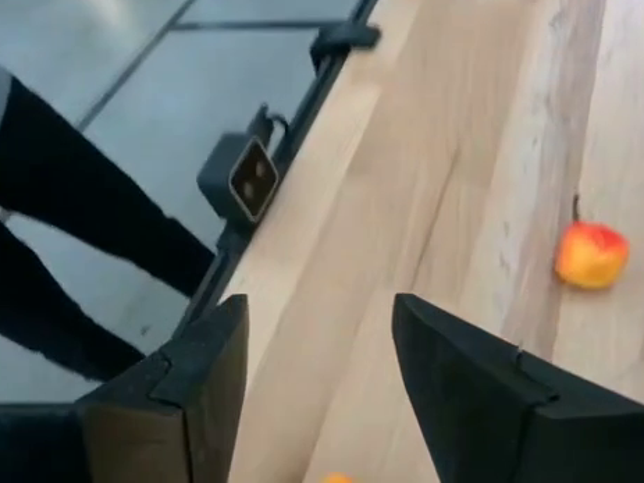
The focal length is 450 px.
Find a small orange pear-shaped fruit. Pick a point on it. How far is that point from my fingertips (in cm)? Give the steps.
Where the fingertips would meet: pixel (319, 311), depth ~ 10.9 cm
Small orange pear-shaped fruit: pixel (594, 247), depth ~ 20.8 cm
Ahead = object depth - fingertip depth = 20.8 - 10.9 = 9.9 cm
Right of the fingertips ~ 13.9 cm
Down from the fingertips ~ -1.3 cm
Total distance = sqrt(ahead**2 + right**2 + down**2) = sqrt(9.9**2 + 13.9**2 + (-1.3)**2) = 17.1 cm
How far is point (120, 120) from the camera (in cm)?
204.9
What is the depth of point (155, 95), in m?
2.081
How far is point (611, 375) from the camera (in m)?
0.198
